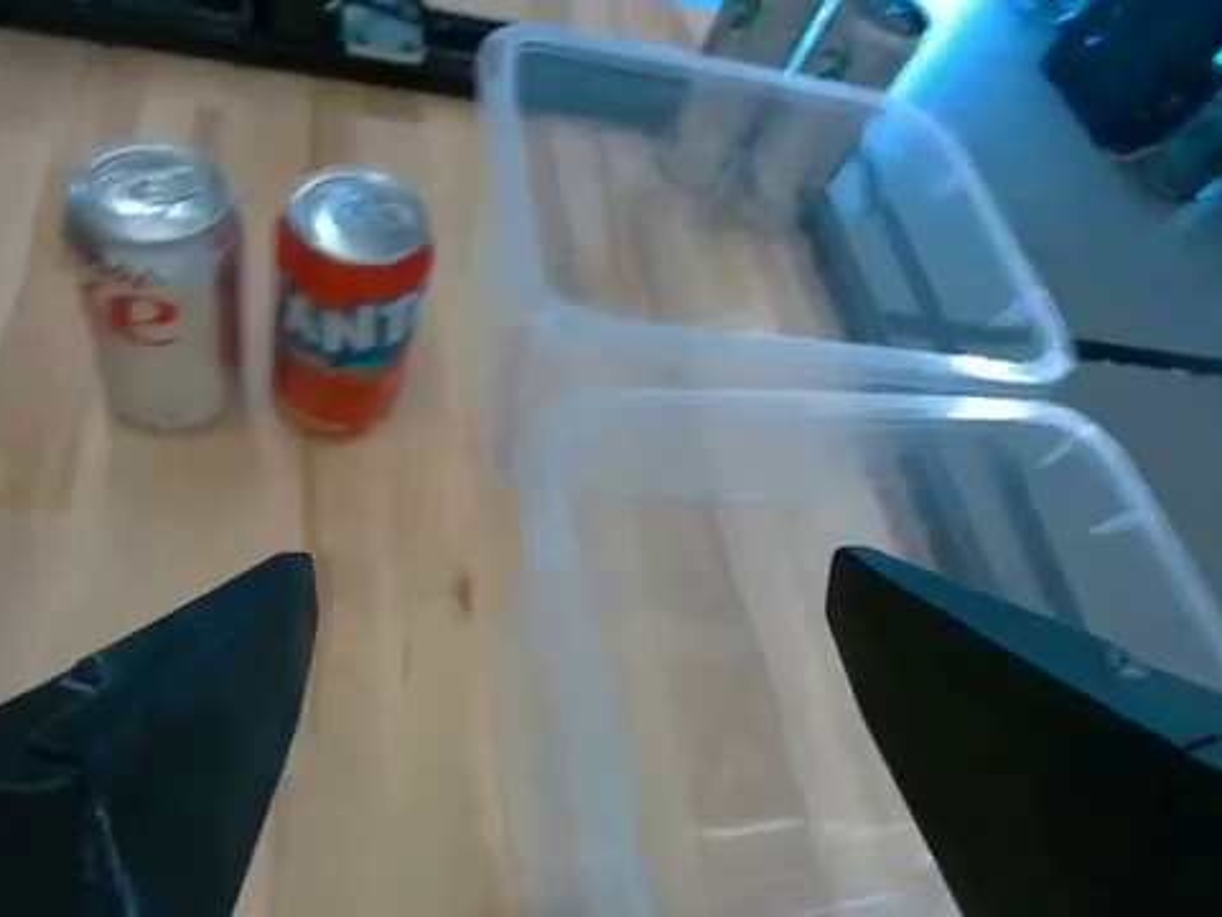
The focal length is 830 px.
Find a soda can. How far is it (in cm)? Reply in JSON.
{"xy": [154, 225], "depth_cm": 29.9}
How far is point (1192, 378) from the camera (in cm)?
215.1
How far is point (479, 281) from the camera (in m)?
0.496
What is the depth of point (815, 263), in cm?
59.2
